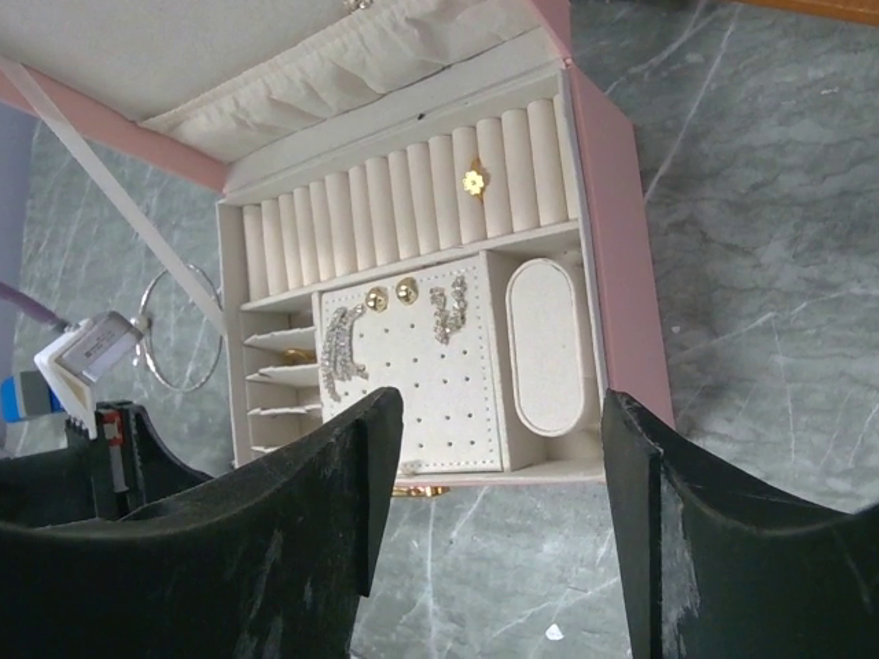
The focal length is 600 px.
Is the arm lined up on the pink jewellery box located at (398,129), give or take 2.8 centimeters? Return a boolean. -> false
Figure out the distance from the fingertips to the tiny gold earring stud located at (405,288). -> Around 15.2 centimeters to the tiny gold earring stud located at (405,288).
How far ahead of the fingertips, in the direction they point, is the pink jewellery box? -> Approximately 17.4 centimeters.
